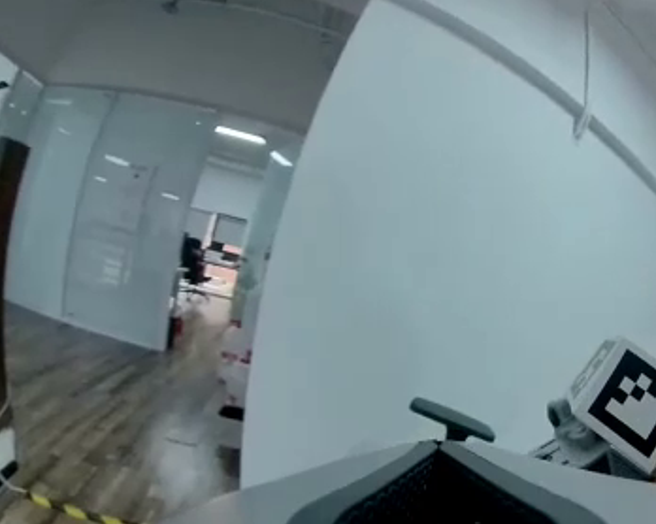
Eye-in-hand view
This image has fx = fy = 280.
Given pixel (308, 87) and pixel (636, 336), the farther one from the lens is pixel (308, 87).
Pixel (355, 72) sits 88.5 cm from the camera.
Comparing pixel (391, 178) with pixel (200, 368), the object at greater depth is pixel (200, 368).
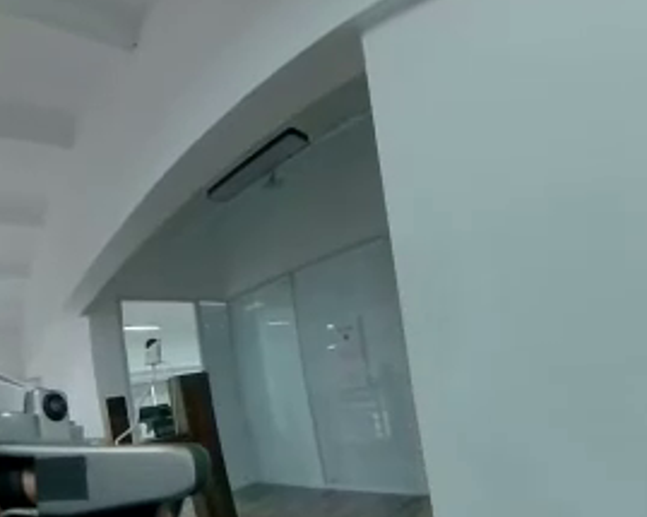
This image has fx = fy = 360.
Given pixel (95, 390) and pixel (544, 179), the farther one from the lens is pixel (95, 390).
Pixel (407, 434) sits 280.3 cm from the camera.
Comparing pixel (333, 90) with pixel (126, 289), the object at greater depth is pixel (126, 289).
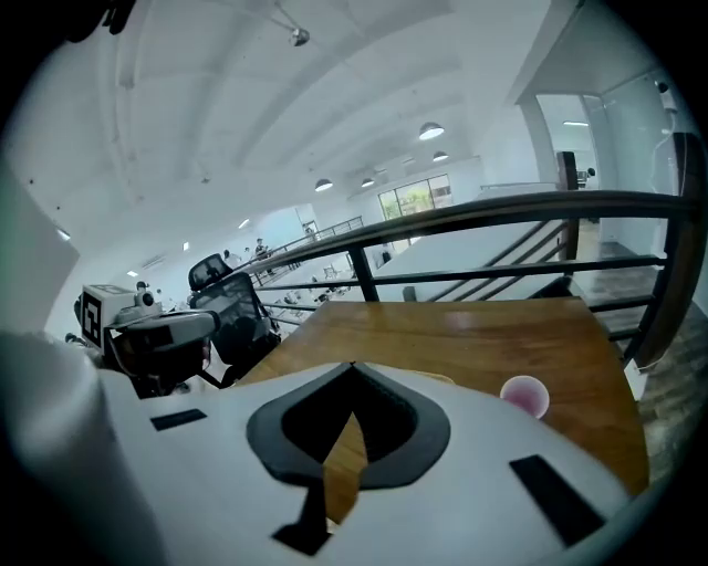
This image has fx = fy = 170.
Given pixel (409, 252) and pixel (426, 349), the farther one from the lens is pixel (409, 252).
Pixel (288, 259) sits 96.9 cm from the camera.
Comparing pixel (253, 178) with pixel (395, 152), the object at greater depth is pixel (395, 152).
